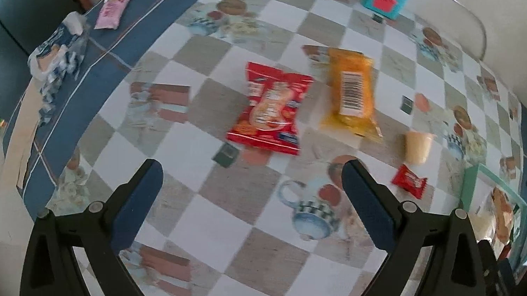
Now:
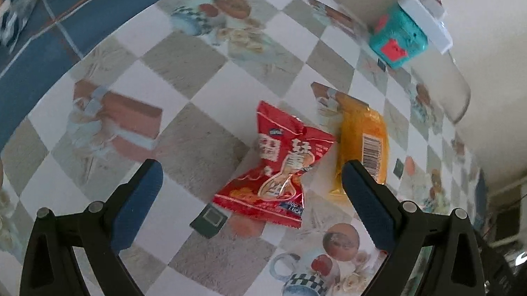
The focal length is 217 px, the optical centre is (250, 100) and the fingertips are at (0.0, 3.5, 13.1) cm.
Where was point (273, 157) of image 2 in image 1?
[256, 94]
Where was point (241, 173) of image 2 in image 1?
[241, 112]
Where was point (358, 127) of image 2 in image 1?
[339, 68]
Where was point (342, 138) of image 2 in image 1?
[332, 81]
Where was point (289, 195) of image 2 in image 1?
[277, 123]
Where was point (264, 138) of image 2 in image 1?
[250, 83]
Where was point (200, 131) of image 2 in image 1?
[216, 94]
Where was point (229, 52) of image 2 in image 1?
[233, 40]
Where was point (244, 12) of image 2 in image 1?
[242, 9]
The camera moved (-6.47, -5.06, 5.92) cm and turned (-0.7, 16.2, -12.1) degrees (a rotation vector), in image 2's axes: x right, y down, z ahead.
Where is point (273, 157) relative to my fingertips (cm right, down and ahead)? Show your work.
Match in image 1: (256, 94)
Lens distortion: small
With the camera's turn undone = (256, 94) rotated by (0.7, -16.2, 12.1) degrees = (195, 86)
Shift in x = 195 - 273 = -78 px
Pixels from centre = 195 - 250 = -55 px
Depth = (focal length × move right - pixels from centre × move ahead) / shift = (217 × (-6.47) - (-55) × 5.92) / (-78) = (-1403.99 - (-325.6)) / (-78) = -1078.39 / (-78) = 13.8 cm
Right of the camera = (x - centre x) × depth / focal length = (273 - 250) × 13.8 / 217 = 1.5 cm
Down from the camera = (y - centre y) × depth / focal length = (157 - 100) × 13.8 / 217 = 3.6 cm
Offset = (right, down, depth) - fingertips = (1.5, 3.6, 13.8) - (0.0, 3.5, 13.1) = (1.5, 0.1, 0.7) cm
Between the fingers? maybe
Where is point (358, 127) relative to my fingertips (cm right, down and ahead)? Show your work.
Match in image 1: (339, 68)
Lens distortion: large, but it has little effect on this depth
With the camera's turn undone = (339, 68) rotated by (0.7, -16.2, 12.1) degrees = (278, 80)
Shift in x = 278 - 358 = -80 px
Pixels from centre = 278 - 250 = 28 px
Depth = (focal length × move right - pixels from centre × move ahead) / shift = (217 × (-6.47) - 28 × 5.92) / (-80) = (-1403.99 - 165.76) / (-80) = -1569.75 / (-80) = 19.6 cm
Right of the camera ≈ 10.8 cm
Down from the camera ≈ 2.8 cm
Offset = (right, down, depth) - fingertips = (10.8, 2.8, 19.6) - (0.0, 3.5, 13.1) = (10.8, -0.7, 6.5) cm
Between the fingers? no
